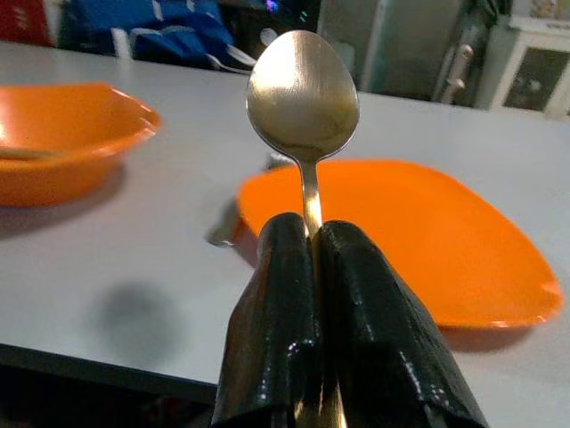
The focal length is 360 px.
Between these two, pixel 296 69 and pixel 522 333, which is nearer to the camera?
pixel 296 69

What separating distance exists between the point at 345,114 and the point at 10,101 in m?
0.329

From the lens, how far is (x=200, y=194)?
0.307 metres

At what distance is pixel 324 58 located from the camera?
0.440 feet

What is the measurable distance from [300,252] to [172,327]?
0.137 meters

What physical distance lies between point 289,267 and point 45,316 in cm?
17.1

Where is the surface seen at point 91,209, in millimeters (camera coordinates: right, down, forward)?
(-146, 0, 269)

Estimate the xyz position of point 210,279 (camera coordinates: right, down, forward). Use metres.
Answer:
(-0.046, 0.042, 0.219)

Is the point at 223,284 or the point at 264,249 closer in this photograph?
the point at 264,249

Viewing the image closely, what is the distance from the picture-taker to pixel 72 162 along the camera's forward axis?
22.3 cm

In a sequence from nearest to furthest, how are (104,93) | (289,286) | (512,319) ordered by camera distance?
1. (289,286)
2. (512,319)
3. (104,93)

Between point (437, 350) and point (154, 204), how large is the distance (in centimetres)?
26.1

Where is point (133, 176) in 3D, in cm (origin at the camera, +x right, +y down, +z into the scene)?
(-13.6, -2.9, 32.0)

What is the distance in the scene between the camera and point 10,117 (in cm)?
31.4

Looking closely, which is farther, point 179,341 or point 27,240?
point 27,240

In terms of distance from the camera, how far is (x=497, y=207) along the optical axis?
337 millimetres

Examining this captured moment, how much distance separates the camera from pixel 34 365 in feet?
0.556

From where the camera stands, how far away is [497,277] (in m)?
0.233

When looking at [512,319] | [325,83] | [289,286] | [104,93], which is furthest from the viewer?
[104,93]

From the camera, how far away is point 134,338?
178mm

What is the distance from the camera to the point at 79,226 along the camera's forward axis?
0.820 ft

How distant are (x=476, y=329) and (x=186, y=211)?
8.26 inches

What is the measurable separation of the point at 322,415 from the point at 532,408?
153 millimetres
